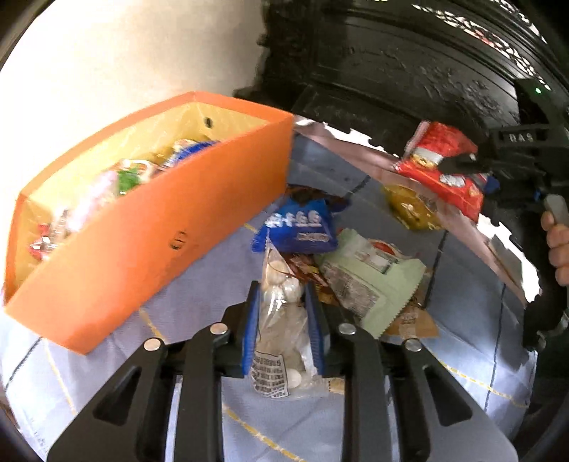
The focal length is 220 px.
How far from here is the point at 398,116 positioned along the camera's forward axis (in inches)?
11.75

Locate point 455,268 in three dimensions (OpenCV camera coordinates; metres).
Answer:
(0.224, 0.042, 0.219)

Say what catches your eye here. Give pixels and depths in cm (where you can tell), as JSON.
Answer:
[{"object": "pale green packet", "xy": [370, 281], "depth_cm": 18.6}, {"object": "blue packet", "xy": [299, 227]}, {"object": "cloth", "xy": [213, 281], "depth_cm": 19.5}, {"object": "yellow packet", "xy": [409, 208], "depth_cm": 26.9}, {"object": "orange box", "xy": [153, 227], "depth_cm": 14.5}]

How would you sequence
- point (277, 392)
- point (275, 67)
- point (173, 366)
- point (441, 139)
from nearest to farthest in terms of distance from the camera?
point (173, 366), point (277, 392), point (441, 139), point (275, 67)

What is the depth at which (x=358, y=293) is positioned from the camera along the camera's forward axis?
183 millimetres

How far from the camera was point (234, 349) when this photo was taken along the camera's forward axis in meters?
0.071

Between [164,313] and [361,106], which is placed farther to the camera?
[361,106]

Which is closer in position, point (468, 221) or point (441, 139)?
point (441, 139)

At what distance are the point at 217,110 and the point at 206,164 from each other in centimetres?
17.4

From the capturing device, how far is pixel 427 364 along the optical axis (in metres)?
0.053

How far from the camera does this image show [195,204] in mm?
169

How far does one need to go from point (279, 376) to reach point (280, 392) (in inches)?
0.47

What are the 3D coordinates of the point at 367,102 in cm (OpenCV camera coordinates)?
(15.0, -24.0, 31.7)

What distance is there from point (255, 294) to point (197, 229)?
0.111 metres

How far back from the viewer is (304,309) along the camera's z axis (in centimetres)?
11.2

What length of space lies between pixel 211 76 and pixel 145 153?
0.591 ft

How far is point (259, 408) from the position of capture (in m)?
0.127

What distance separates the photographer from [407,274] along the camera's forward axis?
0.185 m
